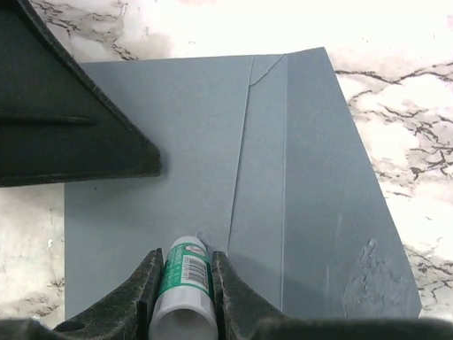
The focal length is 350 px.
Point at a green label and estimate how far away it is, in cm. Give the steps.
Location: (188, 265)
Edge pixels: (165, 267), (210, 271)
Apparent size = √((210 - 165)² + (271 - 267)²) = 45 px
Real size ≈ 1.7 cm
Distance = focal length × real size / apparent size = 350 × 1.7 / 45 = 13.2 cm
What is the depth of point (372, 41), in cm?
15.5
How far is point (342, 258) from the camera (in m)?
0.155
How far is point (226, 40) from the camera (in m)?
0.165
